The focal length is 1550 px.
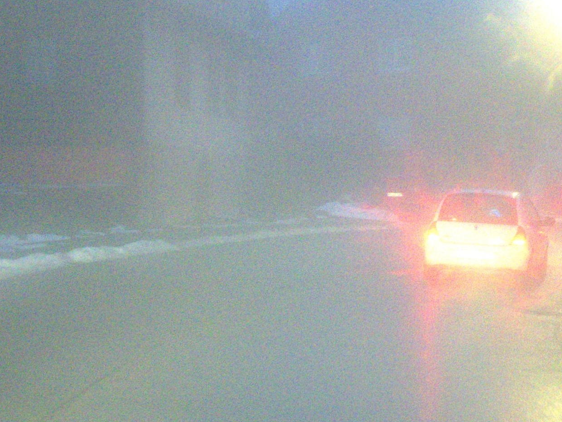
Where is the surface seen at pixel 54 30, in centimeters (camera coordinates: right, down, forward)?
(-481, -381, 3297)

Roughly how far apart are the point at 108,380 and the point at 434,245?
11.6 meters

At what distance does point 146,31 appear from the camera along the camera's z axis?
32425 millimetres

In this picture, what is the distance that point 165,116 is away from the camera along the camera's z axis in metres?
32.9

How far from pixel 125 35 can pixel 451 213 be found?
1228 cm

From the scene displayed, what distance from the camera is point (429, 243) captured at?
2231cm

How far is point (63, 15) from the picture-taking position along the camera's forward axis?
33.0 m

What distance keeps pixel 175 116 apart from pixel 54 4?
348 centimetres

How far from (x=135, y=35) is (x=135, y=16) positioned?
40 cm

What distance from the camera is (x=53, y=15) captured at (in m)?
32.9

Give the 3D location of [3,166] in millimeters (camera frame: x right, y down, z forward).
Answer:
(-5914, -932, 33125)

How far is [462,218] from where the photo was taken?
22.1m

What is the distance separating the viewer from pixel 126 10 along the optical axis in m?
32.5

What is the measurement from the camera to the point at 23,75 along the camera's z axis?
33.2m

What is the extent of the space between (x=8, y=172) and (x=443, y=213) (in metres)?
13.5

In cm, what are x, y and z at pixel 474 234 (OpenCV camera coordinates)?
(277, 33, 2209)

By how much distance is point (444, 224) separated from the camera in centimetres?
2231

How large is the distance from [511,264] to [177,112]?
1321 centimetres
